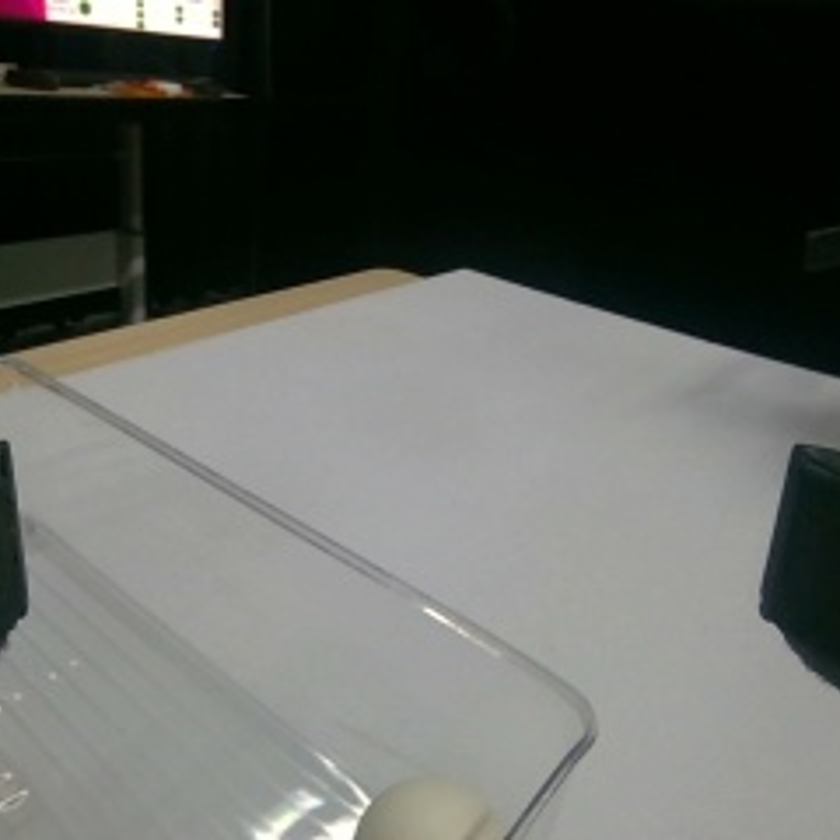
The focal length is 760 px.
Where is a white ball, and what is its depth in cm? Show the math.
Location: (425, 810)
Edges: (369, 808), (488, 808)
Size in the image = 488 - 369 = 119 px
Actual size ≈ 2.9 cm
Depth = focal length × actual size / size in the image = 760 × 2.9 / 119 = 18.5 cm
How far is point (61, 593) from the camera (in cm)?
30.1
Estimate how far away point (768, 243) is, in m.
0.662
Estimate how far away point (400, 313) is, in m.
0.642
